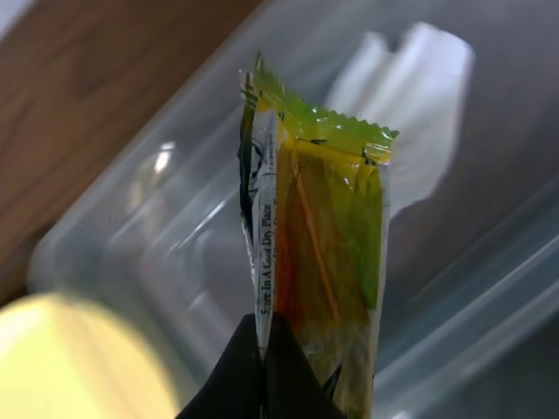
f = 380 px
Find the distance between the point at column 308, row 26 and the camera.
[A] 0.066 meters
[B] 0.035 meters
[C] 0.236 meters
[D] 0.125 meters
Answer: C
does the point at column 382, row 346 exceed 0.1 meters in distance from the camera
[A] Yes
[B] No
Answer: A
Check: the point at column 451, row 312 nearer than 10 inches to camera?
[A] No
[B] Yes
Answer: B
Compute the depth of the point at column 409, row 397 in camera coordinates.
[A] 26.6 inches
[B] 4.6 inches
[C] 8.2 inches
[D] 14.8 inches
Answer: C
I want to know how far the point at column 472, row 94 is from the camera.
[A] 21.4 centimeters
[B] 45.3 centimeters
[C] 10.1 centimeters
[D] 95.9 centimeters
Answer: A
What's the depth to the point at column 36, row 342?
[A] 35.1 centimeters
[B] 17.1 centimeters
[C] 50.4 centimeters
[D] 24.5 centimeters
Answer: D
